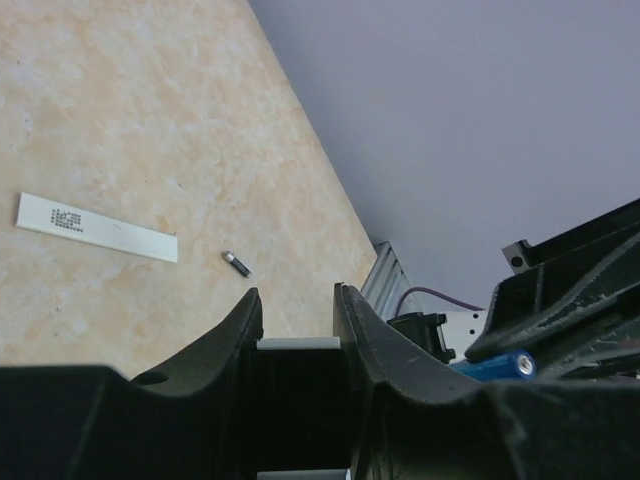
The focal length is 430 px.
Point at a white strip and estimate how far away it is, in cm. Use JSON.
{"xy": [51, 217], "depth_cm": 34.8}
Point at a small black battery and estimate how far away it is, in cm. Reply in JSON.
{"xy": [230, 257], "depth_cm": 50.3}
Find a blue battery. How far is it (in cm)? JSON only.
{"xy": [513, 365], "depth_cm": 15.5}
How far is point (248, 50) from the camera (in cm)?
69.0
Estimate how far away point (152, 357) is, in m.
0.390
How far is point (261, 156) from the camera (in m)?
0.628
